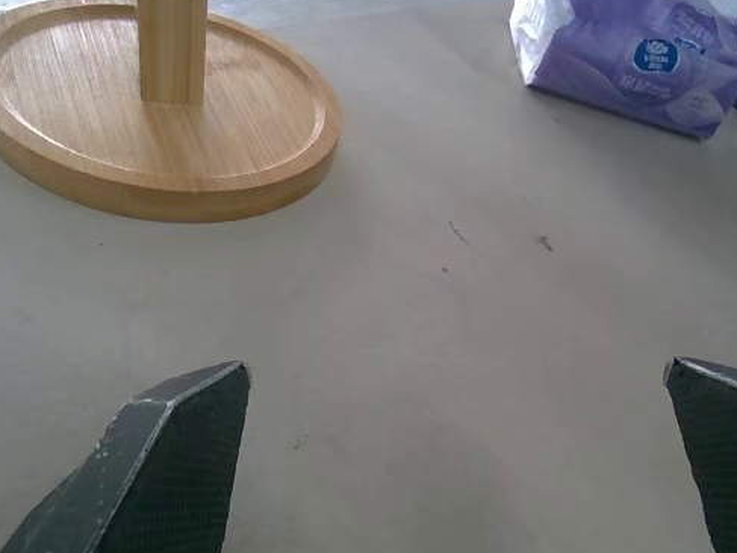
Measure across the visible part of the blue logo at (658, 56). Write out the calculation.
True size ≈ 2.4 cm
Edge pixels: (634, 56), (678, 56)
Size in the image = 678 - 634 = 44 px
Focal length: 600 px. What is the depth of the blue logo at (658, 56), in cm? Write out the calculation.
Depth = focal length · true size / size in the image = 600 · 2.4 / 44 = 32.7 cm
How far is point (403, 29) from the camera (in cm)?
33.2
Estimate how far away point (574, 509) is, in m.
0.152
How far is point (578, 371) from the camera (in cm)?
18.8
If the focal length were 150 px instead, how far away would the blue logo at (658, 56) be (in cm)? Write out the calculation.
Depth = focal length · true size / size in the image = 150 · 2.4 / 44 = 8.2 cm
